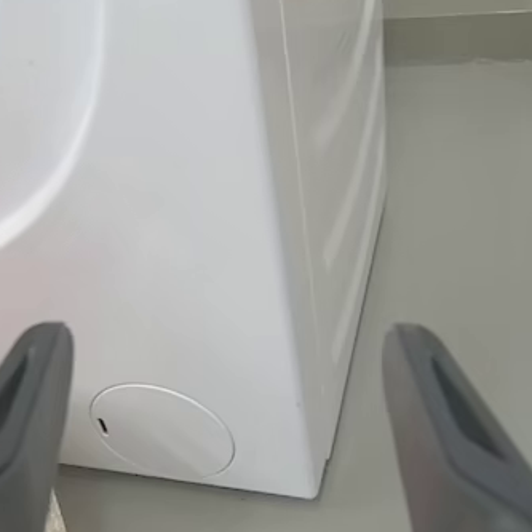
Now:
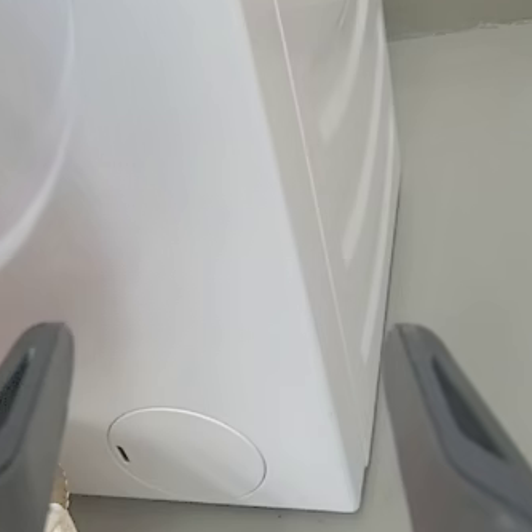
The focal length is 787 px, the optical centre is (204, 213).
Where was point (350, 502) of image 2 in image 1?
[309, 490]
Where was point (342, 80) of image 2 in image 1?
[338, 100]
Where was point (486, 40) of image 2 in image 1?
[481, 75]
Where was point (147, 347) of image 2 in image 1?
[136, 327]
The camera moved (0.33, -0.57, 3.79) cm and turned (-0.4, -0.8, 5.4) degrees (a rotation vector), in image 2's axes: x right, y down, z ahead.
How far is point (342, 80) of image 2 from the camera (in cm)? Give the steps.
Same point in image 1: (338, 100)
Lens distortion: small
Without the rotation = (338, 100) rotated by (0.4, 0.8, -5.4) degrees = (338, 81)
Disparity in x = 338 - 342 = -4 px, too small to triangulate
Depth ~ 48.3 cm
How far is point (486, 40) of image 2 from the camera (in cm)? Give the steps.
Same point in image 1: (481, 75)
Lens distortion: small
Without the rotation = (481, 75) rotated by (0.4, 0.8, -5.4) degrees = (479, 42)
Disparity in x = 479 - 486 = -7 px, too small to triangulate
Depth ~ 94.9 cm
